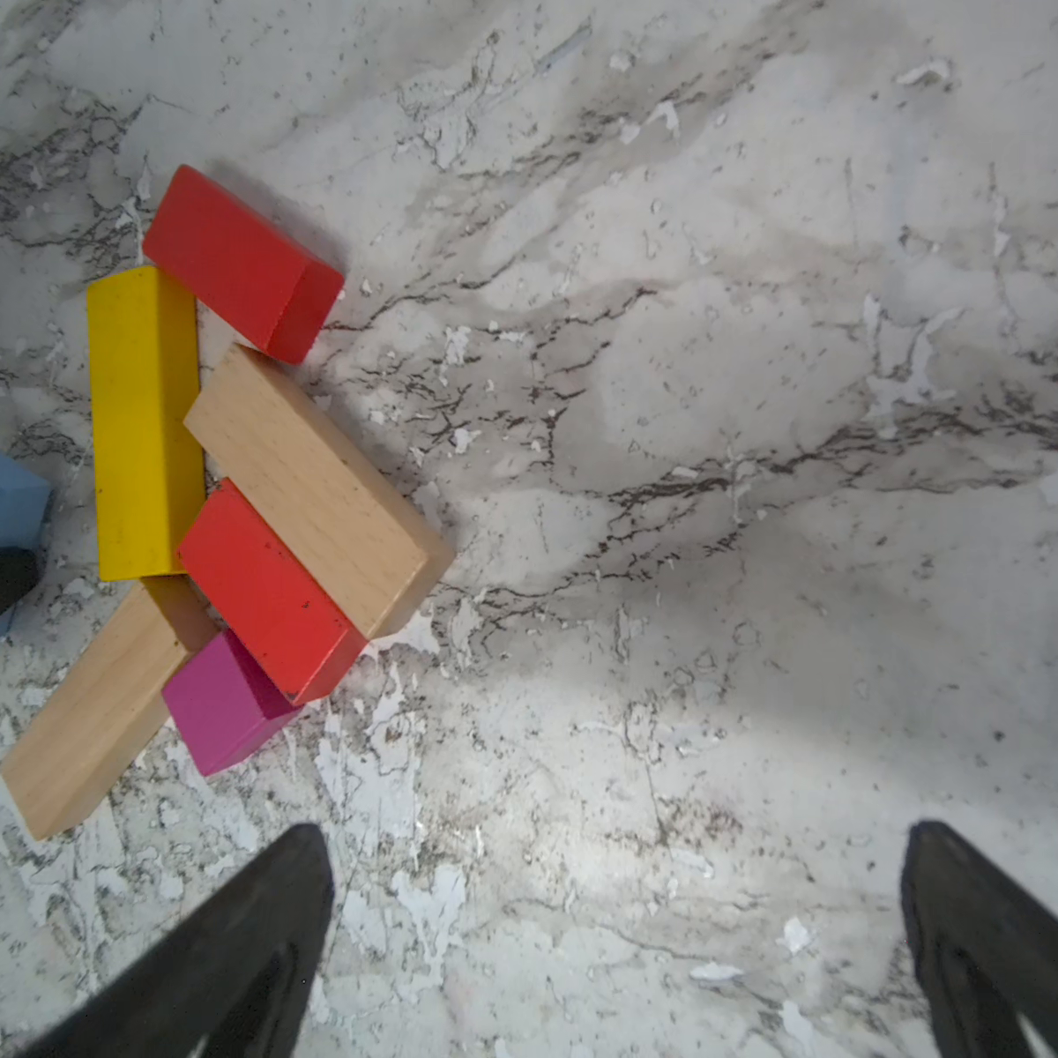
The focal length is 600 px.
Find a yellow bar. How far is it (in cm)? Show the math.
Position in the image: (152, 490)
Endpoints: (140, 268), (154, 576)
Size in pixels = √((154 − 140)² + (576 − 268)²) = 308 px
Physical size ≈ 9.1 cm
Depth = focal length × physical size / size in pixels = 600 × 9.1 / 308 = 17.7 cm
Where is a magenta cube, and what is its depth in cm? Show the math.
Position in the image: (228, 707)
Endpoints: (185, 666), (256, 748)
Size in pixels = √((256 − 185)² + (748 − 666)²) = 108 px
Physical size ≈ 3.2 cm
Depth = focal length × physical size / size in pixels = 600 × 3.2 / 108 = 17.8 cm
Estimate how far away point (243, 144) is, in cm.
19.6
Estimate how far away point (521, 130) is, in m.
0.167
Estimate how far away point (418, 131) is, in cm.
17.7
